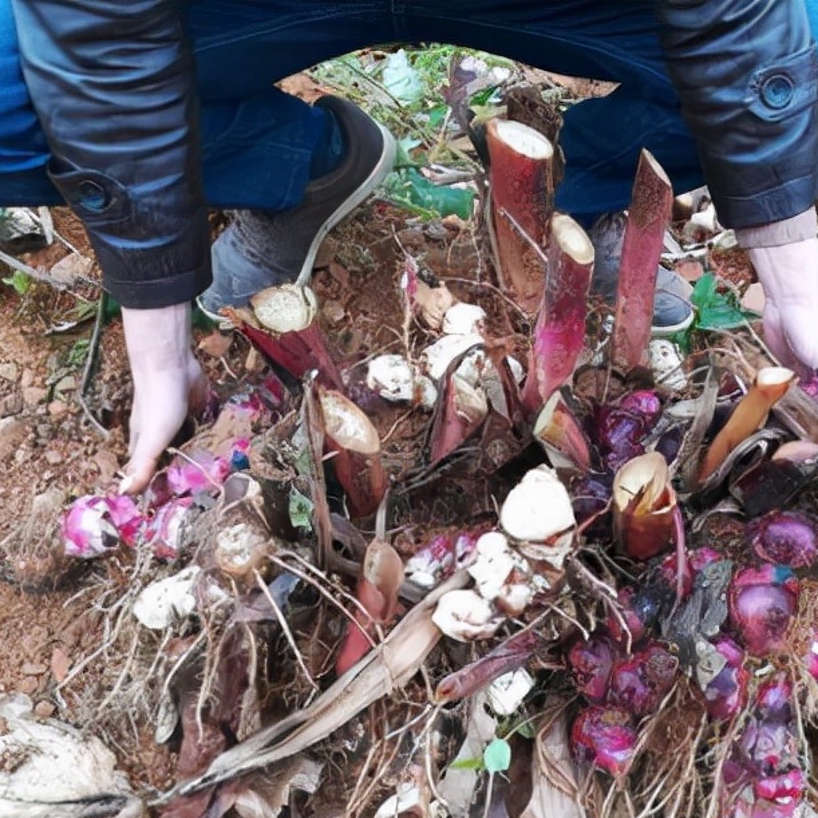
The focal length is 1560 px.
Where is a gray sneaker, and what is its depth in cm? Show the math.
Location: (303, 225)
Edge pixels: (206, 313), (383, 129)
Size in the image = √((383 − 206)² + (313 − 129)²) = 255 px
True size ≈ 22.1 cm
Depth = focal length × true size / size in the image = 1560 × 22.1 / 255 = 135.2 cm
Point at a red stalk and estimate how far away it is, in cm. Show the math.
Location: (641, 263)
Edge pixels: (625, 370), (652, 155)
Size in the image = √((652 − 625)² + (370 − 155)²) = 217 px
True size ≈ 15.4 cm
Depth = focal length × true size / size in the image = 1560 × 15.4 / 217 = 110.7 cm
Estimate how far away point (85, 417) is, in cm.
130.9
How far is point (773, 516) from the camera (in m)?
1.088
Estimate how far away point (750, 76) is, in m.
1.032
